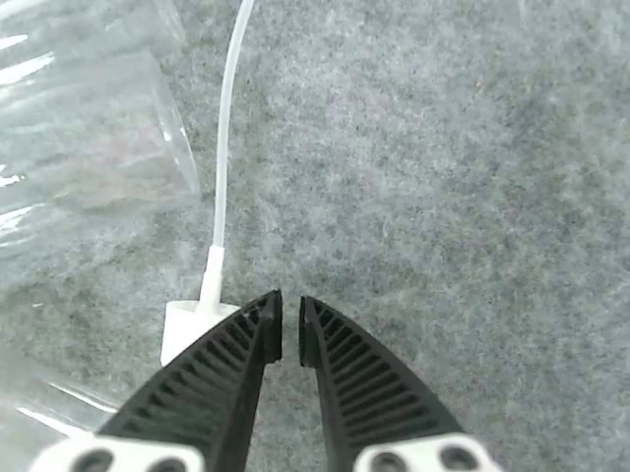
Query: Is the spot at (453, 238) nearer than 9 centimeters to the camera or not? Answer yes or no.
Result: no
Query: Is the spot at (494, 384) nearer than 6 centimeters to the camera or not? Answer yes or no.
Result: no
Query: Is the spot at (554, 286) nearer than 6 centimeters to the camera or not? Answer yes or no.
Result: no
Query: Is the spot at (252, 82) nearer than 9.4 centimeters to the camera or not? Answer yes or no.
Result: no
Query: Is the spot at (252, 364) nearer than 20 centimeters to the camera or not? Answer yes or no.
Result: yes
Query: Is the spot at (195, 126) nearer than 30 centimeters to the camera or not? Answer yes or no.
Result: yes
